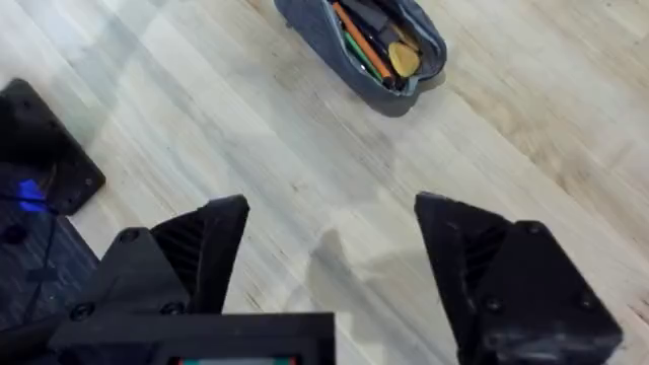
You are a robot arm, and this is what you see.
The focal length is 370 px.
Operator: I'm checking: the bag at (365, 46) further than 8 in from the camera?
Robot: Yep
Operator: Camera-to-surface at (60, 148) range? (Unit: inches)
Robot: 18.7 in
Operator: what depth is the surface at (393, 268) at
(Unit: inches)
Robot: 16.3 in
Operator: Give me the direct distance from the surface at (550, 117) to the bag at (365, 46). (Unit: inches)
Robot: 8.7 in
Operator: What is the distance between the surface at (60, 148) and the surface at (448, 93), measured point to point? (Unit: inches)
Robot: 19.3 in
